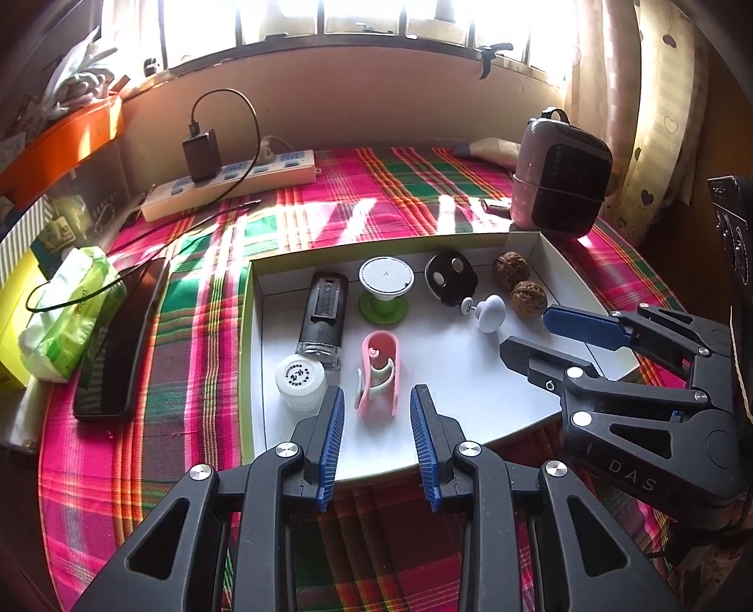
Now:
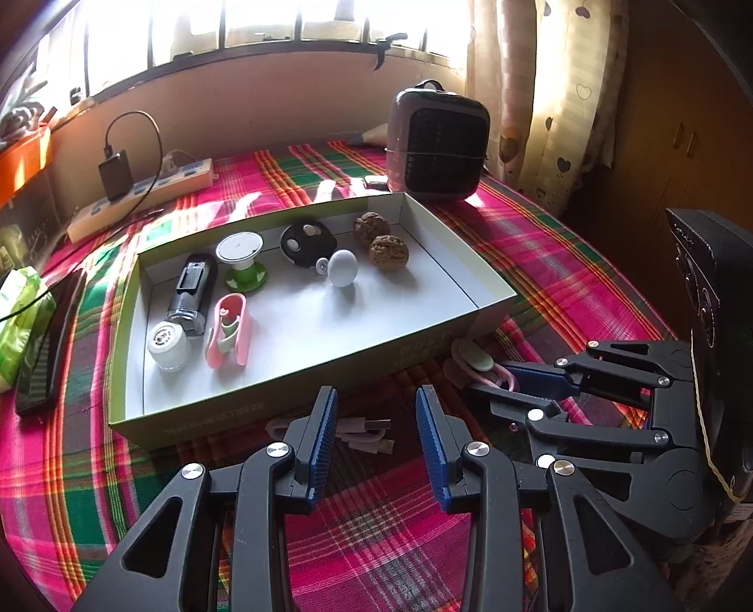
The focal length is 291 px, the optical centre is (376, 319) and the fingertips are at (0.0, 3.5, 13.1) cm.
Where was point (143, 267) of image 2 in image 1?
[256, 276]
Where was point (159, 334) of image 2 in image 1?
[293, 370]
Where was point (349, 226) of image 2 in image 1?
[487, 261]
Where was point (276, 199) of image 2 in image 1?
[395, 210]
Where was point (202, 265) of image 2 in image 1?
[336, 287]
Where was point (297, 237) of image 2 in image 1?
[442, 271]
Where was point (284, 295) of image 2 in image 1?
[426, 334]
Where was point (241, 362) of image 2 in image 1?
[394, 413]
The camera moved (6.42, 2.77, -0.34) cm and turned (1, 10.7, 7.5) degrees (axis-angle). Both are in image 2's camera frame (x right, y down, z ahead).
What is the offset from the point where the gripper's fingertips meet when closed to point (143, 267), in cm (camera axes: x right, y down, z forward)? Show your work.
Match in image 1: (256, 276)
Lens distortion: too large to triangulate
Estimated depth ≈ 17.3 cm
Right of the camera ≈ -18.5 cm
Down from the camera ≈ -4.1 cm
From the fingertips = (right, down, depth) − fingertips = (-18.5, -4.1, 17.3) − (0.0, 3.5, 13.1) = (-18.5, -7.6, 4.2) cm
Between the fingers? no
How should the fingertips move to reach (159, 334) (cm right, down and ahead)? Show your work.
Match in image 1: (293, 370)
Lens distortion: too large to triangulate
Estimated depth ≈ 13.9 cm
Right of the camera ≈ -13.0 cm
Down from the camera ≈ 0.9 cm
From the fingertips = (right, down, depth) − fingertips = (-13.0, 0.9, 13.9) − (0.0, 3.5, 13.1) = (-13.0, -2.6, 0.8) cm
Between the fingers? no
